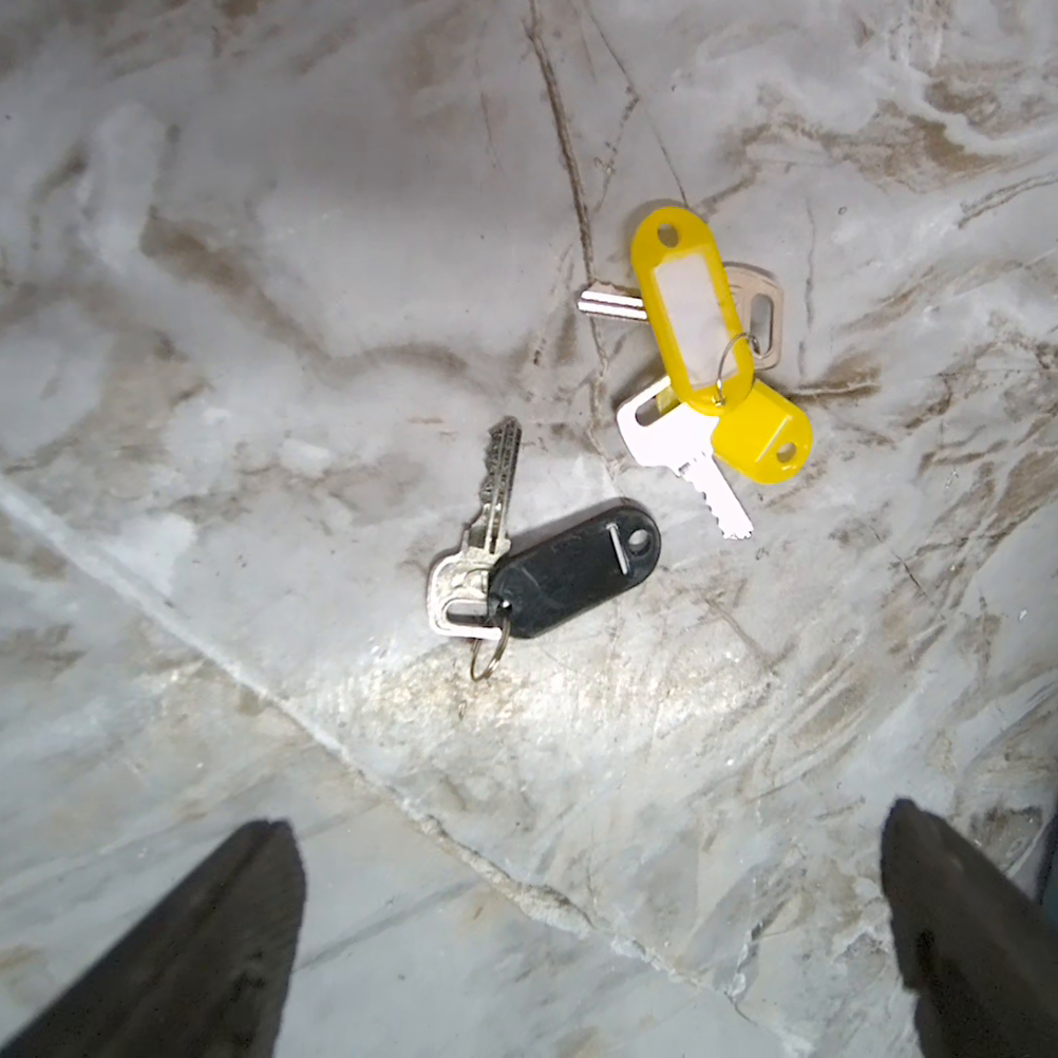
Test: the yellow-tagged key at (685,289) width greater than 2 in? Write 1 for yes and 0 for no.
0

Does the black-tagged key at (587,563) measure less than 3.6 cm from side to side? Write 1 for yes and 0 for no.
1

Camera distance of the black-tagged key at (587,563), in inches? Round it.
7 in.

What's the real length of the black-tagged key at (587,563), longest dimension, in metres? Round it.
0.05 m.

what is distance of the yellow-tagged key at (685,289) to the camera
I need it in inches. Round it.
7 in.

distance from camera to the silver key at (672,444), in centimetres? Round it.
19 cm.

